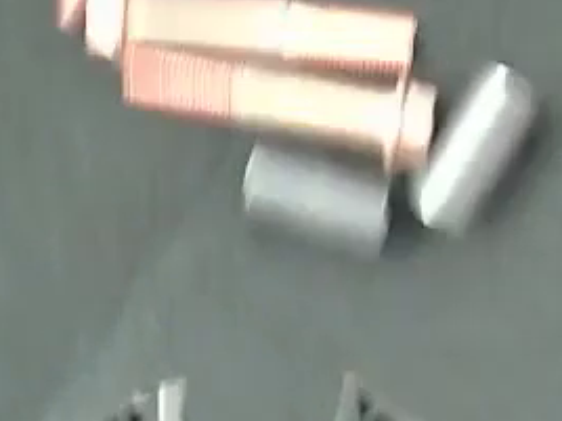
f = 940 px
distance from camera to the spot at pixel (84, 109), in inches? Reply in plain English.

Seen from the camera, the spot at pixel (84, 109) lies at a depth of 9.2 inches.

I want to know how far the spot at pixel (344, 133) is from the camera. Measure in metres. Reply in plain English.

The range from the camera to the spot at pixel (344, 133) is 0.218 metres.

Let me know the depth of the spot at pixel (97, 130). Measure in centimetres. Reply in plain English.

The z-distance from the camera to the spot at pixel (97, 130) is 23.6 centimetres.

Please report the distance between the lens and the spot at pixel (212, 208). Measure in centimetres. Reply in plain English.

The spot at pixel (212, 208) appears at a camera distance of 23.7 centimetres.

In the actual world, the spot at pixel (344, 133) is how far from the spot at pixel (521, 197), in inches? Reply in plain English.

The real-world distance between the spot at pixel (344, 133) and the spot at pixel (521, 197) is approximately 1.8 inches.

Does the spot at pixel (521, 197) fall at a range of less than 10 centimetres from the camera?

No

